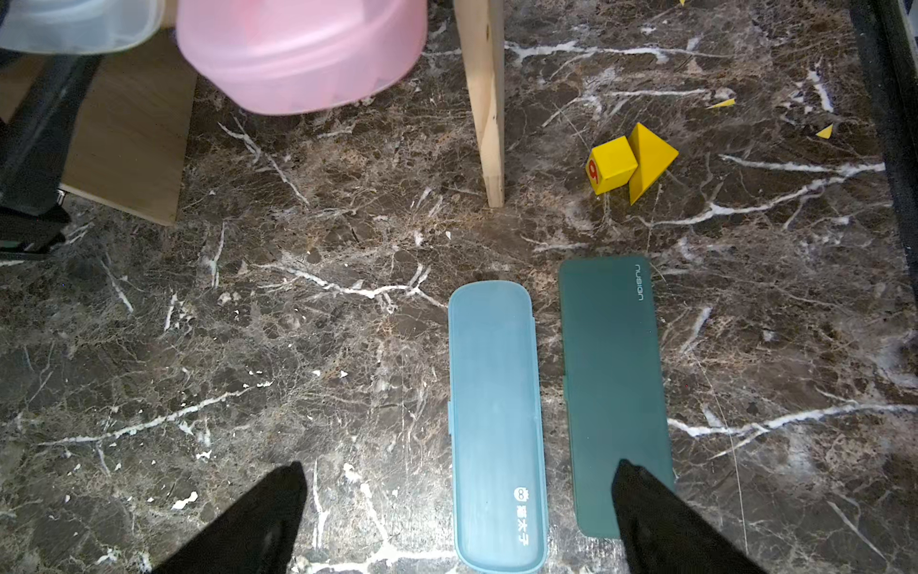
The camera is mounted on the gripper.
(1) Would the yellow block at (x=613, y=164) survive a crop that discards everything to the right of the gripper?
Solution: no
(2) Placing a thin print of this photo face up on a lightbox and looking down, which side would the yellow block at (x=613, y=164) appear on: right or left?
Solution: right
